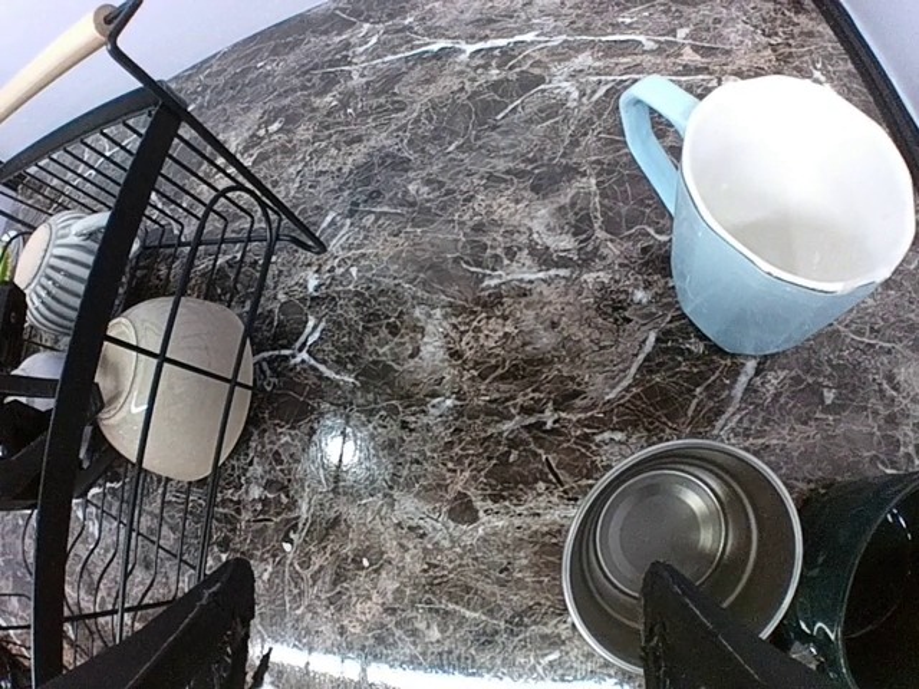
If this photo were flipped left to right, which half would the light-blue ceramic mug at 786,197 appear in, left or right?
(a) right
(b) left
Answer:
(b)
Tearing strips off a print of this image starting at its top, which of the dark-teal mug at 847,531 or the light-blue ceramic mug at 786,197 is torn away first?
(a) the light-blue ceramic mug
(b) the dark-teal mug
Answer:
(a)
